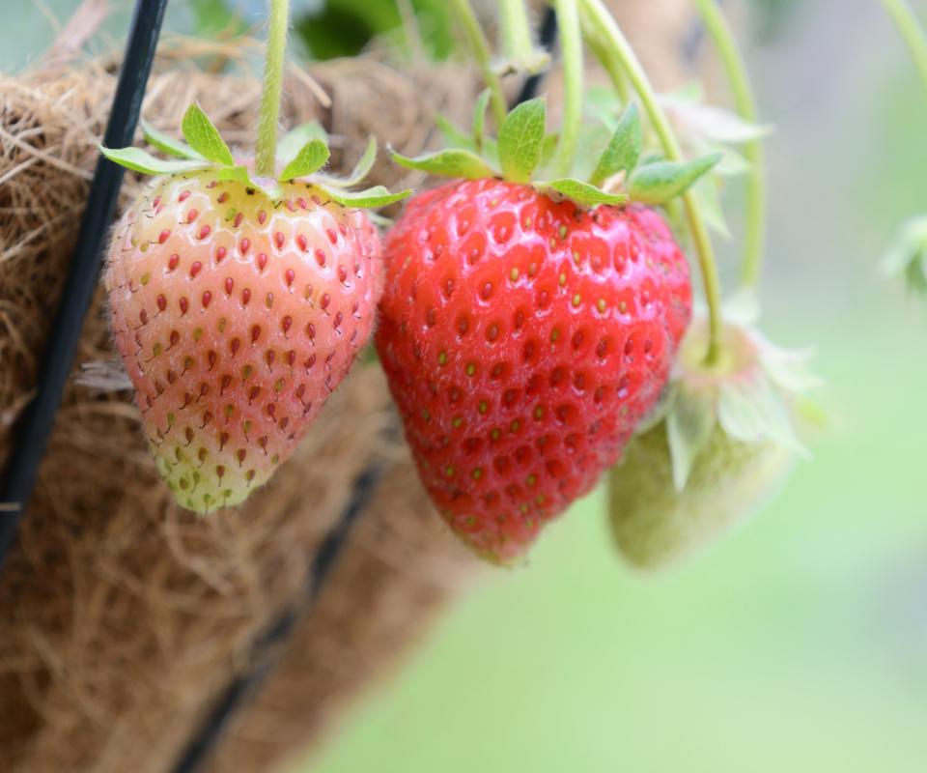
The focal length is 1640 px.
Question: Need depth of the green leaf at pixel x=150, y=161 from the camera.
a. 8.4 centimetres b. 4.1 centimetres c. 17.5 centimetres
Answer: c

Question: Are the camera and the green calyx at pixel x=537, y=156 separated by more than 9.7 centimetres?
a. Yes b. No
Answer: a

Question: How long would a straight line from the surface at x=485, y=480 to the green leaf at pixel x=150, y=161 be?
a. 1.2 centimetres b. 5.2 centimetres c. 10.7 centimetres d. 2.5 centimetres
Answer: b

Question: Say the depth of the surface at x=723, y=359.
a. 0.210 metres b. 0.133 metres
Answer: a

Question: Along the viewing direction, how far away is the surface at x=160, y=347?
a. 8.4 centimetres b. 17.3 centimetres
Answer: b

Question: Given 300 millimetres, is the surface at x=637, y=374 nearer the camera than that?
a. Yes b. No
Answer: a

